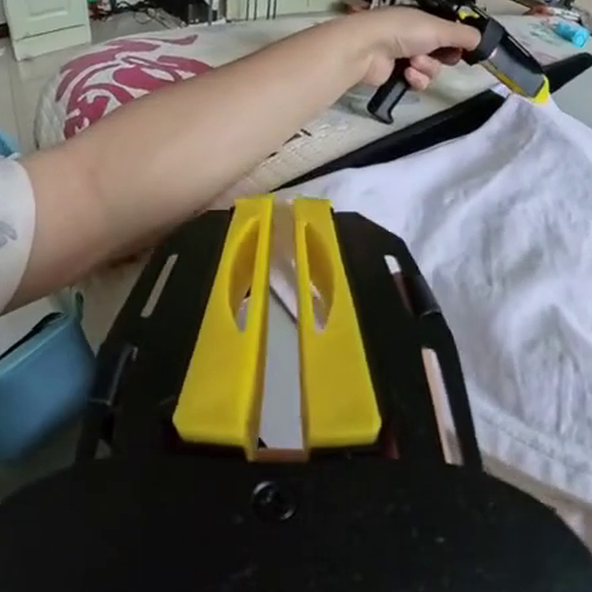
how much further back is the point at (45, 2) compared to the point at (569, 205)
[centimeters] 124.4
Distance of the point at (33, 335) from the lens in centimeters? 41.7
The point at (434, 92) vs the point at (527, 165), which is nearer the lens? point at (527, 165)
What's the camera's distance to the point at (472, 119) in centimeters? 31.6
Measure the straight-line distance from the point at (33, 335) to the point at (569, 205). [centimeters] 57.0
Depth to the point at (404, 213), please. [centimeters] 22.6
